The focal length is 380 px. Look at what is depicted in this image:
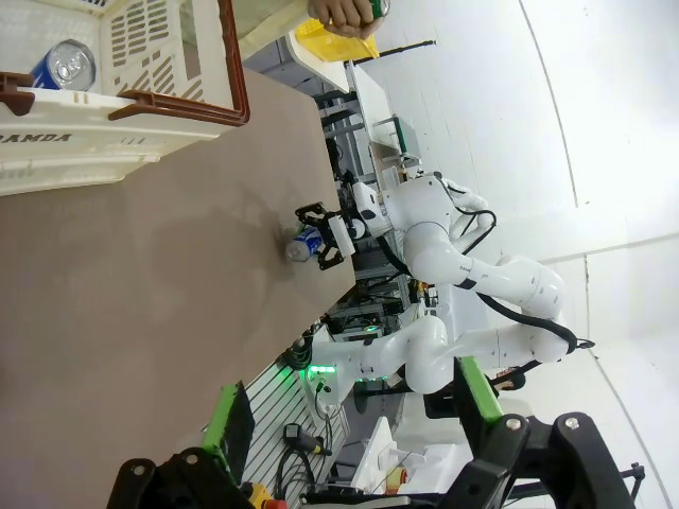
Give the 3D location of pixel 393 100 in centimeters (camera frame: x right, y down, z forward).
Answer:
(62.1, -192.9, 432.8)

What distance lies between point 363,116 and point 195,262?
2268 millimetres

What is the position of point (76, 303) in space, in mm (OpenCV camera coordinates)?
(-282, 46, 342)

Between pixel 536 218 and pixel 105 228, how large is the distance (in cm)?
459.5

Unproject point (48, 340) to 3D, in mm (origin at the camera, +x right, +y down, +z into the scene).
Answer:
(-292, 80, 299)

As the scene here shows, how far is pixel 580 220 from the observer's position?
13.101 feet

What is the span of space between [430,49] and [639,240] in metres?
3.510

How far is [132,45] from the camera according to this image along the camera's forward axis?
14.44 inches

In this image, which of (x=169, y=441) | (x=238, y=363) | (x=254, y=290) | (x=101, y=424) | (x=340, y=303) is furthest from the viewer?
(x=340, y=303)

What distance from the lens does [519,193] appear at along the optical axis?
415.9 centimetres

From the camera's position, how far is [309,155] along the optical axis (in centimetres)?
100.7

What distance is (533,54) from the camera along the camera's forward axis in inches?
146.14

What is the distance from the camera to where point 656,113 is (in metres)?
3.363

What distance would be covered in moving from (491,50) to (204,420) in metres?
4.751

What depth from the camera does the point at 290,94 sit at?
0.959m

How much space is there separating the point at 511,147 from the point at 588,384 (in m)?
2.920

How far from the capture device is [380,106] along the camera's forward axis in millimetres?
3062

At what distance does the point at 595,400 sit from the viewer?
3359 millimetres

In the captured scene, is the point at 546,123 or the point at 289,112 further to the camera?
the point at 546,123

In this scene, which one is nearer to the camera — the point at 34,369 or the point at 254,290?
the point at 34,369

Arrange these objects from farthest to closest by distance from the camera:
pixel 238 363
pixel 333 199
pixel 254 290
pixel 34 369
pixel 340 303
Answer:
pixel 340 303 → pixel 333 199 → pixel 254 290 → pixel 238 363 → pixel 34 369

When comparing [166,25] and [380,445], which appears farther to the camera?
[380,445]

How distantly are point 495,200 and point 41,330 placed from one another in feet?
14.964
